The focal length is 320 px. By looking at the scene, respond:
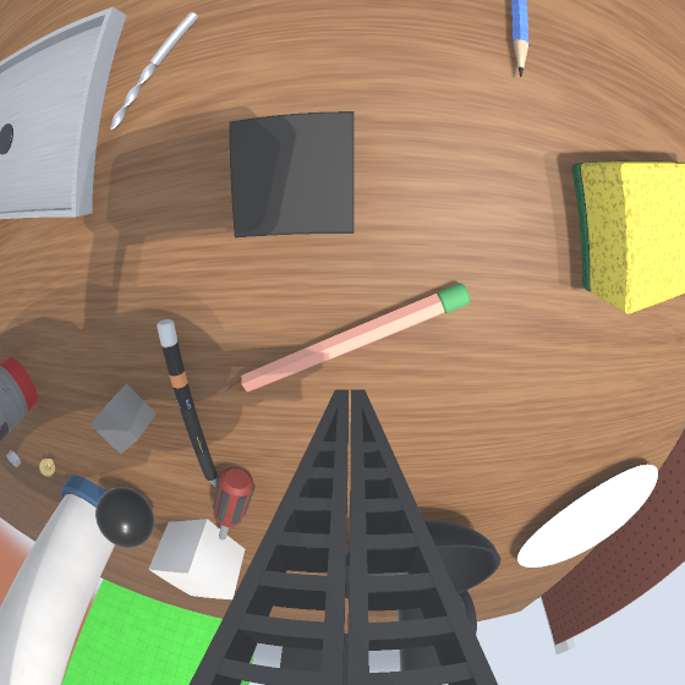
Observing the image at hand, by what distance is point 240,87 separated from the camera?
0.10 m

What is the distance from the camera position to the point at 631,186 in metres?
0.07

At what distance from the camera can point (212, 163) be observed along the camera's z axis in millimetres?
114

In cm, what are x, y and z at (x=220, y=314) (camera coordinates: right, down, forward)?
(-5.9, -1.3, 14.5)

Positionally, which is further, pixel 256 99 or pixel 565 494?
pixel 565 494

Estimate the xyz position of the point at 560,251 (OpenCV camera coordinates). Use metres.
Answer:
(0.105, -0.044, 0.124)

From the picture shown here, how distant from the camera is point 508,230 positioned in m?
0.12

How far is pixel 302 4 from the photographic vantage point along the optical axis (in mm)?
79

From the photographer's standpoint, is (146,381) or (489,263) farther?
(146,381)

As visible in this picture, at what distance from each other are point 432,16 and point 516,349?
0.17 m

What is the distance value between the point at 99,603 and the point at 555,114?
214.9 centimetres

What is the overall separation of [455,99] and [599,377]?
179 millimetres

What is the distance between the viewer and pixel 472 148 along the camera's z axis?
4.25 inches

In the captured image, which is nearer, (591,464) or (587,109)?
(587,109)

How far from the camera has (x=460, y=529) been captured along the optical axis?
183mm

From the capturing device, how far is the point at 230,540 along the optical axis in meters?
0.24

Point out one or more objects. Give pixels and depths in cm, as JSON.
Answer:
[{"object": "block", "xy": [292, 174], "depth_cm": 9.6}, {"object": "pencil", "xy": [355, 338], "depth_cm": 13.8}, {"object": "screwdriver", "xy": [231, 498], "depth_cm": 17.5}, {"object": "sponge", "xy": [631, 230], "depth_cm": 8.3}, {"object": "pen", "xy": [185, 396], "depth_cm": 15.9}, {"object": "ball", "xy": [125, 518], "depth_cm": 18.3}]

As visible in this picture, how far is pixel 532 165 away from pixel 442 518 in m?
0.24
